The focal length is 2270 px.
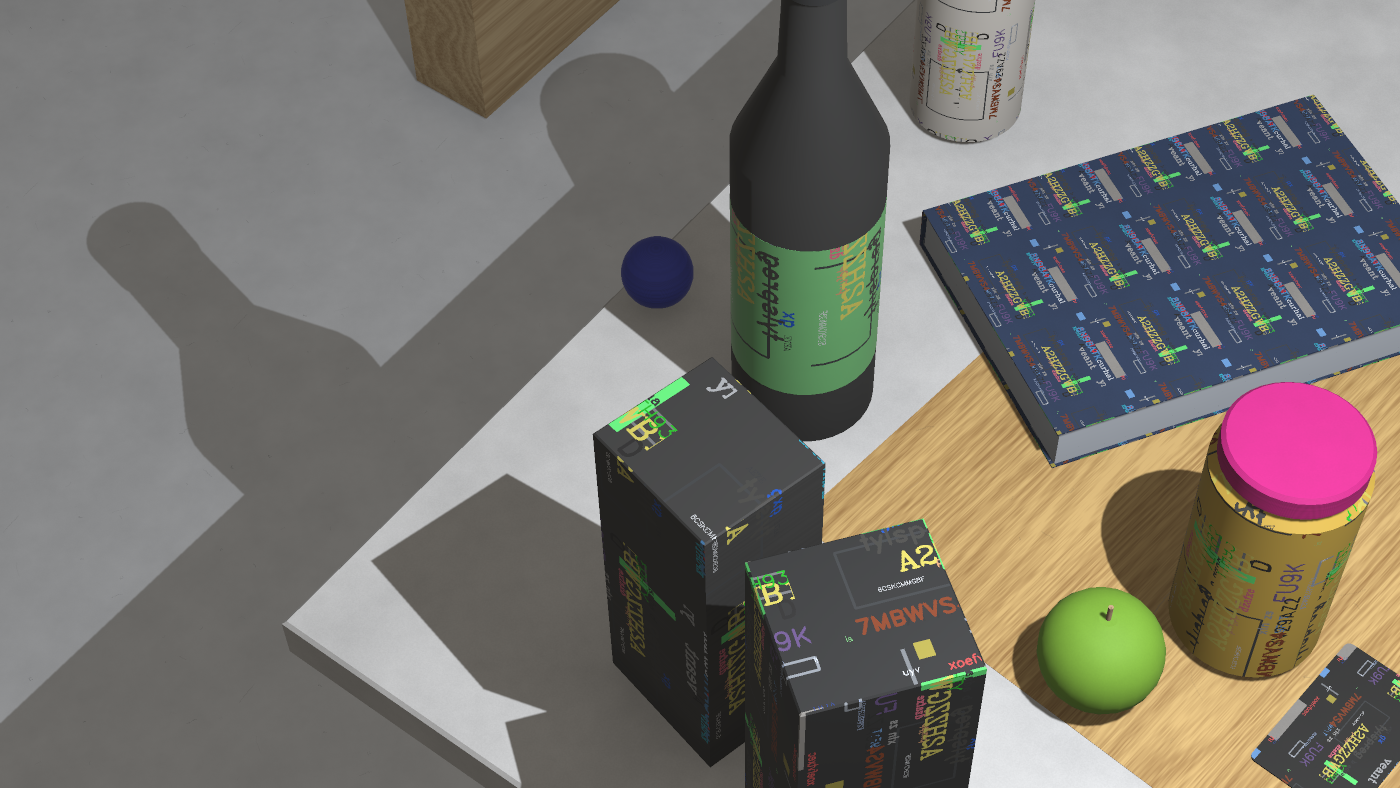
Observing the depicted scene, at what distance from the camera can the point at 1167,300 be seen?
121.3cm

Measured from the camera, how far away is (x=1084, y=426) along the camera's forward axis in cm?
116.2

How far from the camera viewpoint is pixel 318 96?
2.354 meters

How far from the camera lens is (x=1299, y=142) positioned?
1.283 metres

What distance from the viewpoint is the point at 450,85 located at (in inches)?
91.57

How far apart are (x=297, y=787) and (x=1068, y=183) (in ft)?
2.987

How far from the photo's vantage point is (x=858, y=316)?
113.0 centimetres

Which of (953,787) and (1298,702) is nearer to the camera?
(953,787)

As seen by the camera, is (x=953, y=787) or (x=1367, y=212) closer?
(x=953, y=787)

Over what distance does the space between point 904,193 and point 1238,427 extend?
0.342 m

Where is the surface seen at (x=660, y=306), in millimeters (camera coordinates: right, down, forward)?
(-22, -48, 1237)

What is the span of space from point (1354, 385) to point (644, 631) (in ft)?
1.392

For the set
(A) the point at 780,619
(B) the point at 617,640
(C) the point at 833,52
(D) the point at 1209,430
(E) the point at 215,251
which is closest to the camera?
(A) the point at 780,619

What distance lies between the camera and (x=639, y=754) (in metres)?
1.082

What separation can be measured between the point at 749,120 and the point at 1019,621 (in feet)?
0.931

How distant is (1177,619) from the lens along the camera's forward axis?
110.5 centimetres

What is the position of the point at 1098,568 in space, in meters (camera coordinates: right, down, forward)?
(0.200, 0.088, 1.143)
